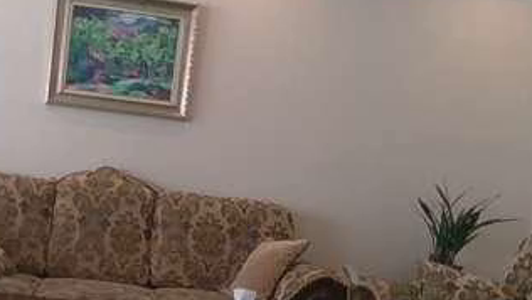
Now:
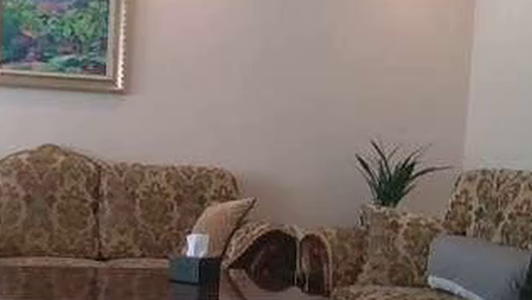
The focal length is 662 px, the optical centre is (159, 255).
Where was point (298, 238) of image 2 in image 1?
[350, 286]
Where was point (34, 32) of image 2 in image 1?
[102, 55]
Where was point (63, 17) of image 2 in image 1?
[132, 41]
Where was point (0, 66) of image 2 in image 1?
[66, 86]
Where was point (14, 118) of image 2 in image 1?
[75, 139]
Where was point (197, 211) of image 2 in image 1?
[250, 246]
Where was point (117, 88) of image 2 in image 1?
[179, 115]
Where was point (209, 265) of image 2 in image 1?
out of view
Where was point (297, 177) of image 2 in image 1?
[355, 216]
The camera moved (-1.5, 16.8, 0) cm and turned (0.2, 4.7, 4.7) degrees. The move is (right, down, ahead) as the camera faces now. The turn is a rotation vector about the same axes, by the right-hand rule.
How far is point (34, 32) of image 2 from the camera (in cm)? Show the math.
Same point in image 1: (102, 55)
Lens distortion: small
Corrected for the turn = (102, 55) rotated by (-0.2, -4.7, -4.7) degrees = (31, 63)
Shift in y = 63 - 32 = 31 px
Pixels from centre = 63 - 255 = -192 px
Depth = (focal length × move down - pixels from centre × move ahead) / shift = (662 × 16.8 - (-192) × 0) / 31 = (11121.6 - 0) / 31 = 11121.6 / 31 = 358.8 cm
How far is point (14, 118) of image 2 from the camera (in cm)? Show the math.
Same point in image 1: (75, 139)
Lens distortion: small
Corrected for the turn = (75, 139) rotated by (-0.2, -4.7, -4.7) degrees = (10, 149)
Shift in y = 149 - 118 = 31 px
Pixels from centre = 149 - 255 = -106 px
Depth = (focal length × move down - pixels from centre × move ahead) / shift = (662 × 16.8 - (-106) × 0) / 31 = (11121.6 - 0) / 31 = 11121.6 / 31 = 358.8 cm
